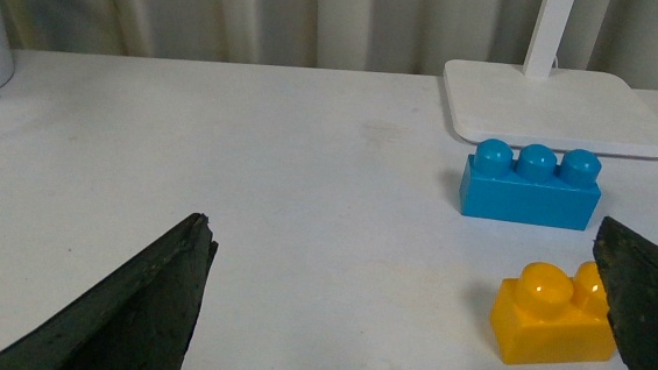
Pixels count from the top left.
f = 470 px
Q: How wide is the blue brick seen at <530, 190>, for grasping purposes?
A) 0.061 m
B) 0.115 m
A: A
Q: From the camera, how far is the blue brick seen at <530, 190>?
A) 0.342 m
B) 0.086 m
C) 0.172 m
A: A
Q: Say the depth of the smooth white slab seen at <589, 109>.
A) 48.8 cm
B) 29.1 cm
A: A
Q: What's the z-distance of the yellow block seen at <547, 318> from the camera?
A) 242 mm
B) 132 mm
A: A
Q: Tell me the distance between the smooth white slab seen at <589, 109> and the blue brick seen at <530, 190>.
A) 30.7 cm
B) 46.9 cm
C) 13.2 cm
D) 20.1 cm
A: D
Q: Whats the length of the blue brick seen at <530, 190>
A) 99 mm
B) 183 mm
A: A
